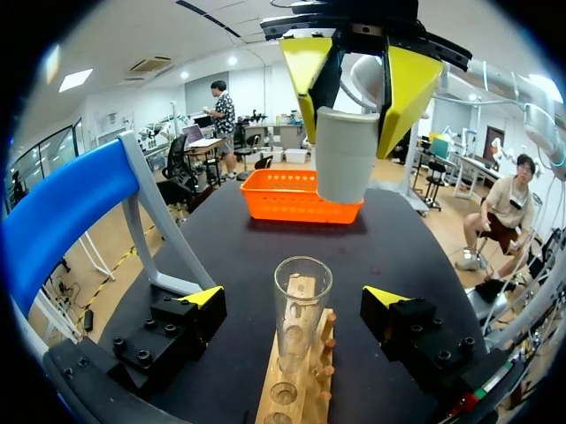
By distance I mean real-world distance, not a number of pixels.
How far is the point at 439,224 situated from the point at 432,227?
0.612 feet

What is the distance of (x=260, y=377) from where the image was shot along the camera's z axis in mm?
172

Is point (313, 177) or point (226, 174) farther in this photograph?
point (226, 174)

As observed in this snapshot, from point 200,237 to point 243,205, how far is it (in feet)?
0.560

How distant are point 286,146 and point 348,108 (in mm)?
2253

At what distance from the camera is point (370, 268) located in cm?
32.9

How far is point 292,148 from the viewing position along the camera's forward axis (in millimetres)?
3587

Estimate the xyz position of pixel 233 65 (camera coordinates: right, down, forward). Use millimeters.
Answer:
(-1517, -4057, 3471)

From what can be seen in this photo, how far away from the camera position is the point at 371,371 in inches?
6.66

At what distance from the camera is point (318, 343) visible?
0.203 meters

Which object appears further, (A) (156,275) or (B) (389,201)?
(B) (389,201)

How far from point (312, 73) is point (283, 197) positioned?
35.9 centimetres

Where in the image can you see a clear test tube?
(301, 305)

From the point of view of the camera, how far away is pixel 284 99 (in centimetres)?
402.6

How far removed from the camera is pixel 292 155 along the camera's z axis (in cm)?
339.5

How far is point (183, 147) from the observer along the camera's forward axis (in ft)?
4.590

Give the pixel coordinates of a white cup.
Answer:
(345, 159)

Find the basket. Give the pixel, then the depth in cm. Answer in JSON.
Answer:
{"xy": [296, 197], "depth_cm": 41.7}

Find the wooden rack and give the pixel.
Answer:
(296, 389)

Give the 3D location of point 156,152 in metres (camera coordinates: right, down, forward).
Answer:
(-2.030, -1.031, 2.146)

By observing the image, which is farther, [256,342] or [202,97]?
[202,97]
